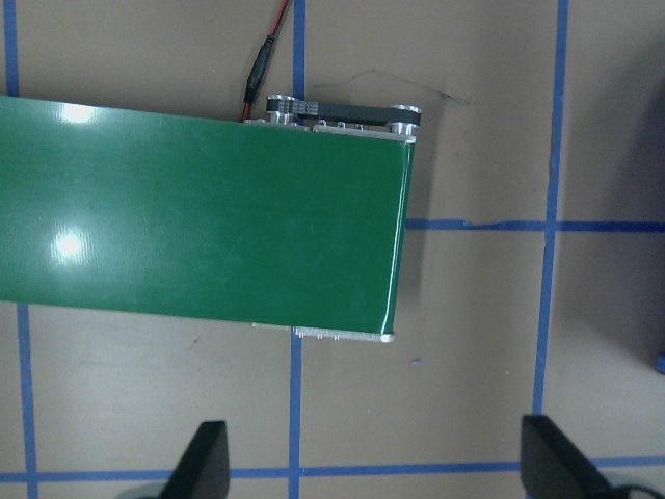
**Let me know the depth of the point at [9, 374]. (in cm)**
43.1 centimetres.

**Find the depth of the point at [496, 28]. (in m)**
0.429 metres.

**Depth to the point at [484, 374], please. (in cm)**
46.7 centimetres.

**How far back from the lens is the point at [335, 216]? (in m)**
0.371 metres.

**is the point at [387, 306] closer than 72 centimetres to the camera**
Yes.

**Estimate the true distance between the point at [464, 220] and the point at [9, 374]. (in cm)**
43.8 centimetres.

